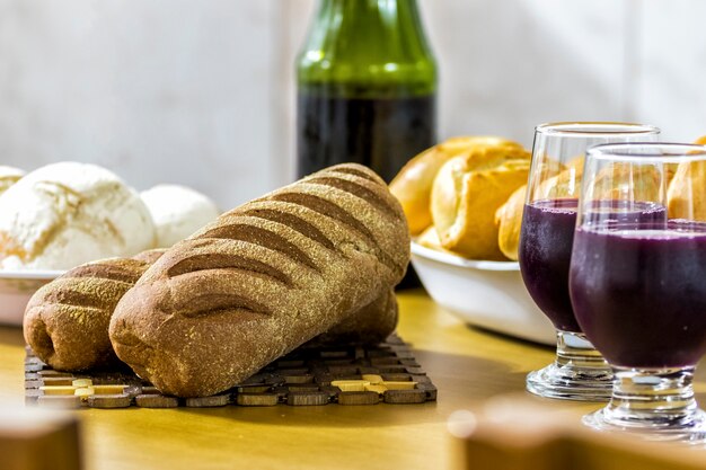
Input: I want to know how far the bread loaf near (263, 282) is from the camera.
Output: 92.3 cm
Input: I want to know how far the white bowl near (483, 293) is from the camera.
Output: 105.7 cm
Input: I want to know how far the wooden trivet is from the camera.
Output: 93.3 cm
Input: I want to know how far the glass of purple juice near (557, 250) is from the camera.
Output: 92.2 cm
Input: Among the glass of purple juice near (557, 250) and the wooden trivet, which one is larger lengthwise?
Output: the wooden trivet
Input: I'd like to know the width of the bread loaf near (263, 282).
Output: 7.5 cm
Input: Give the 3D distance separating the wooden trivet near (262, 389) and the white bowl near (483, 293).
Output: 17.8 cm
